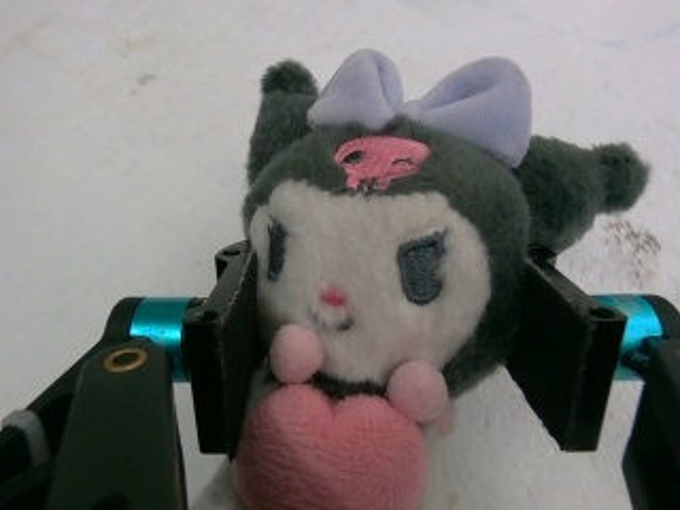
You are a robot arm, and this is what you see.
Question: Compute the depth of the small plush doll at (381, 277) in camera coordinates.
Answer: 7.3 cm.

Question: The spot at pixel (198, 347) or the spot at pixel (60, 253), farther from camera?
Answer: The spot at pixel (60, 253).

Question: For this image, is the spot at pixel (334, 451) less than 10 cm away from the camera? (Y/N)
Answer: Y.

Question: Determine whether the spot at pixel (3, 394) is positioned farther from the camera than the spot at pixel (430, 366). (Y/N)
Answer: Y.

Question: What depth does the camera see the spot at pixel (285, 413) at?
Answer: 7.2 cm.

